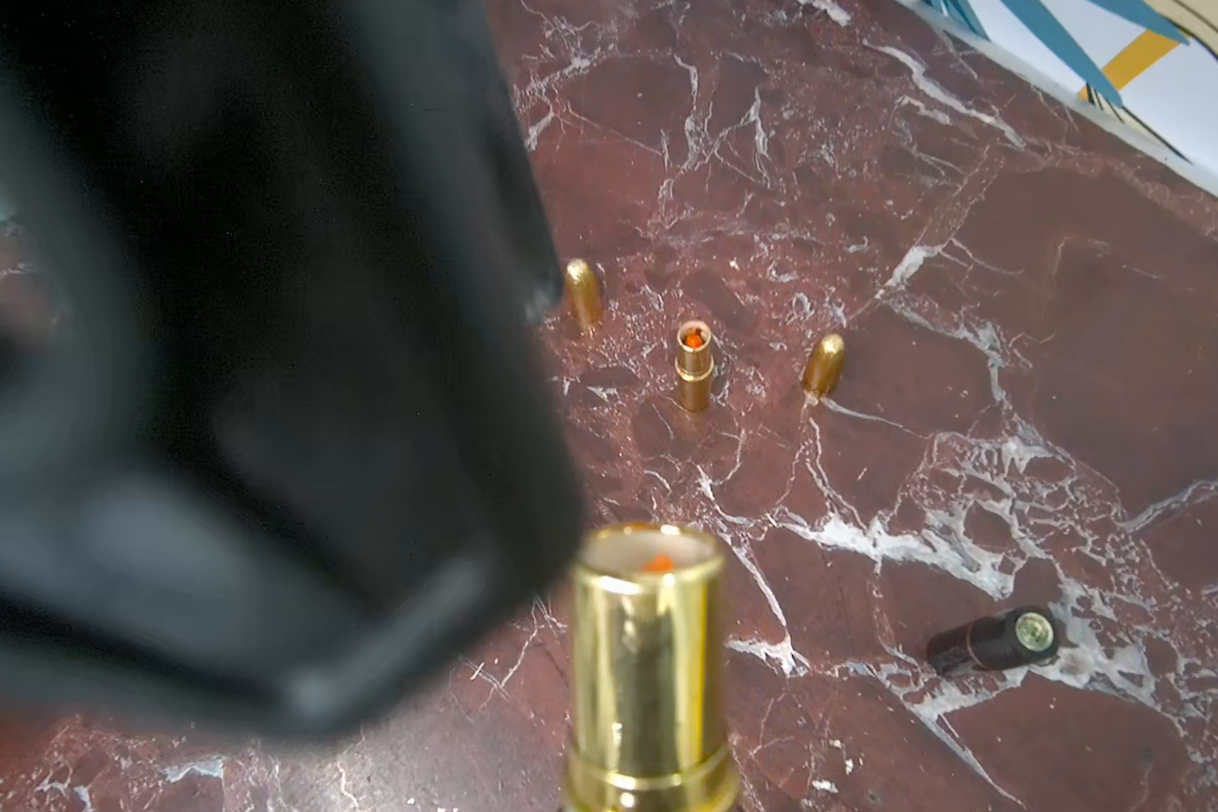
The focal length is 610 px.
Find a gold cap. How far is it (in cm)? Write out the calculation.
Pixel: (826, 361)
Edges: (813, 396), (838, 333)
Size in the image = sqrt((838 - 813)^2 + (396 - 333)^2) = 68 px
Physical size: about 3.6 cm
Depth = focal length * physical size / size in the image = 610 * 3.6 / 68 = 32.3 cm
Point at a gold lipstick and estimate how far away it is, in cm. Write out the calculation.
Pixel: (650, 785)
Edges: (565, 781), (737, 781)
Size in the image = 737 - 565 = 172 px
Physical size: about 1.8 cm
Depth = focal length * physical size / size in the image = 610 * 1.8 / 172 = 6.4 cm
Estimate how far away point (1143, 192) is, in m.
0.371
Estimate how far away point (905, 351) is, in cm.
34.8
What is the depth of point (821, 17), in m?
0.443
